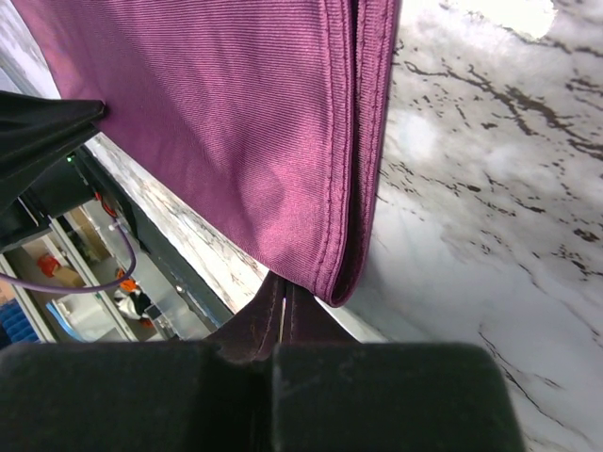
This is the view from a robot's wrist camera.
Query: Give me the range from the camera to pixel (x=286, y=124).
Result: Approximately 9.9 centimeters.
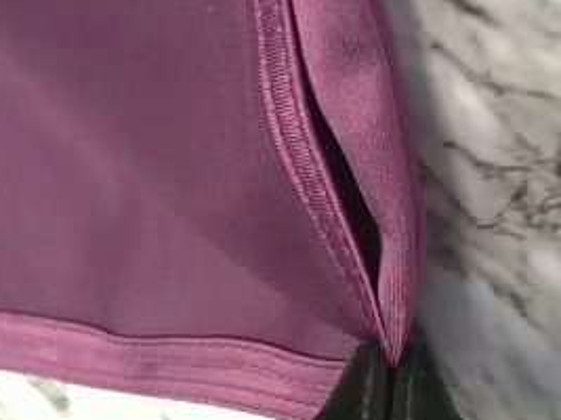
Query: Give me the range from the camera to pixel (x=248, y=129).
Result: Approximately 14.3 centimeters.
